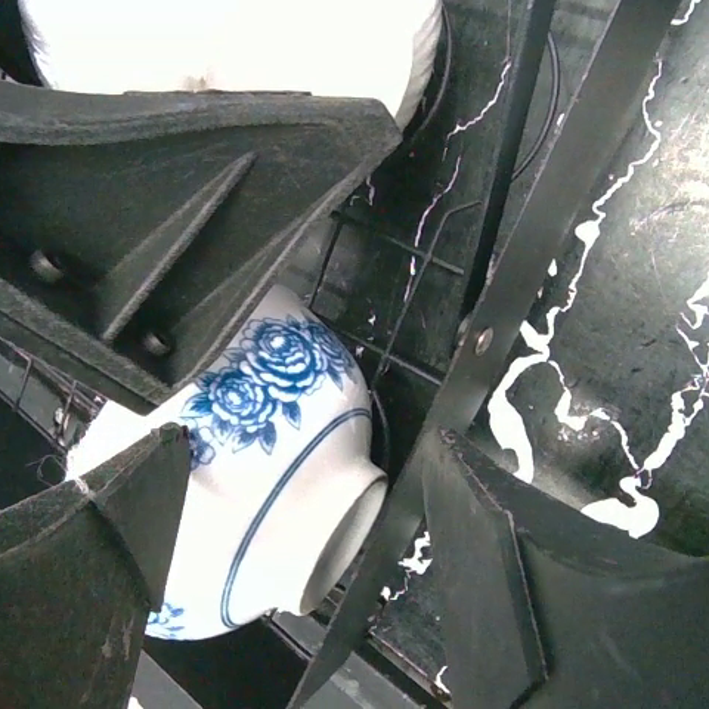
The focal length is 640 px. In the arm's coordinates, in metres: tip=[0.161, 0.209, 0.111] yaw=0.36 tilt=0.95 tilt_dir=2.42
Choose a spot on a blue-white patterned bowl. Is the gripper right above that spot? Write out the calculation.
Blue-white patterned bowl: pixel (288, 486)
Where the gripper would land: (459, 391)
Error right in the image ≈ -0.019 m
Error up in the image ≈ -0.020 m
Image right, in the arm's axes = (cos(yaw), sin(yaw)) = (cos(0.36), sin(0.36)) = (0.936, 0.352)
Image up, in the arm's axes = (-sin(yaw), cos(yaw)) = (-0.352, 0.936)
Move = error right × image right + error up × image up = -0.019 × (0.936, 0.352) + (-0.020) × (-0.352, 0.936) = (-0.011, -0.025) m
Goal = tip + move = (0.161, 0.209) + (-0.011, -0.025) = (0.150, 0.184) m
Distance to move = √((-0.011)² + (-0.025)²) = 0.027 m
Lined up (within 0.02 m)? 0.027 ≥ 0.02, so no
